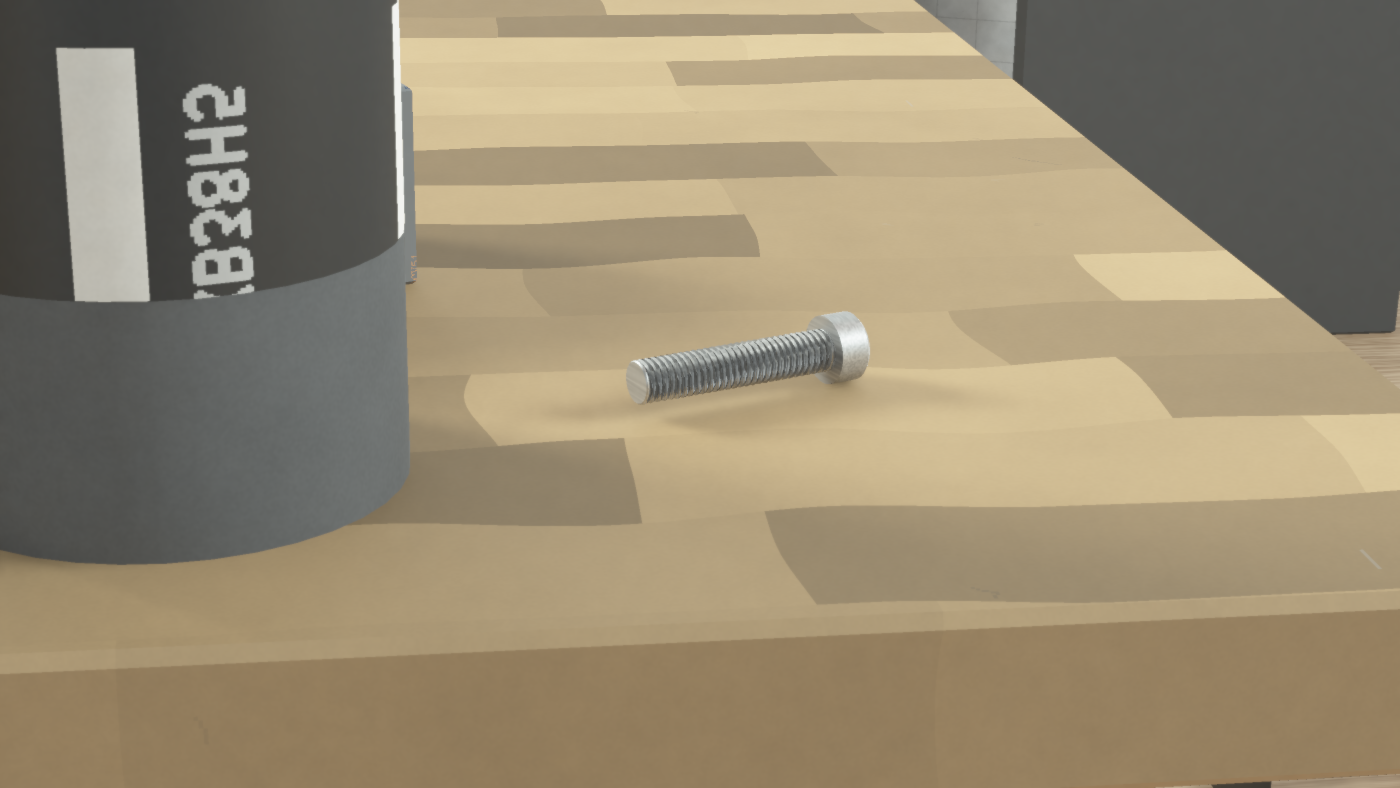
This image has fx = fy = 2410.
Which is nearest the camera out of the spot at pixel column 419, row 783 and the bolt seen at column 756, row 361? The spot at pixel column 419, row 783.
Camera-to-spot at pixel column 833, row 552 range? 35.9 cm.
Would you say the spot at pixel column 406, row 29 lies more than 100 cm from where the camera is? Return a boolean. False
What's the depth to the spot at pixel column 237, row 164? 33.6 cm.
